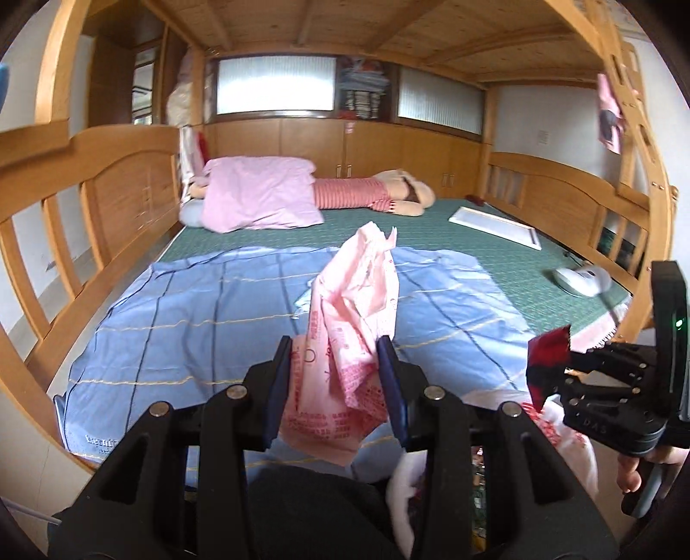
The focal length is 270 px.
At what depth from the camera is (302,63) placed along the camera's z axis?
1212mm

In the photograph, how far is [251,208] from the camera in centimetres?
97.8

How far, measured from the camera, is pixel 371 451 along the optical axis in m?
0.30

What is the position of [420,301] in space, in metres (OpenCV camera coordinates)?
(0.205, 0.057, 0.605)

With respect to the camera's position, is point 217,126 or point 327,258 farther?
point 217,126

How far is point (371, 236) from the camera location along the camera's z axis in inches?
5.60

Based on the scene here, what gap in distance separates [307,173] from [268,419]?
1.23 metres

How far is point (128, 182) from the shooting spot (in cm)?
58.5

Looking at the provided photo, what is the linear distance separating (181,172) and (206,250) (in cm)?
53.9

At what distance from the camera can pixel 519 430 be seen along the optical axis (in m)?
0.05

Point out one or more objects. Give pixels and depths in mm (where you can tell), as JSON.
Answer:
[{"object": "crumpled pink wrapper", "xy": [354, 310], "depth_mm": 121}, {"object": "blue sheet", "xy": [194, 310], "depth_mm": 530}, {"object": "wooden bed", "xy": [108, 181]}]

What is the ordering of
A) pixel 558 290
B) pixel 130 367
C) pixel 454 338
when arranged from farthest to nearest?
pixel 558 290, pixel 454 338, pixel 130 367

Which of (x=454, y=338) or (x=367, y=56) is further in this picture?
(x=367, y=56)

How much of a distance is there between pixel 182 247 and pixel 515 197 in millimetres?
1890

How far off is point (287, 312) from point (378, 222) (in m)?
0.71

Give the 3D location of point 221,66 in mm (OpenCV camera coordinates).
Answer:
(-681, -1277, 1111)

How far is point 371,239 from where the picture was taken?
14.1 centimetres

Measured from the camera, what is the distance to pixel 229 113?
1.29m
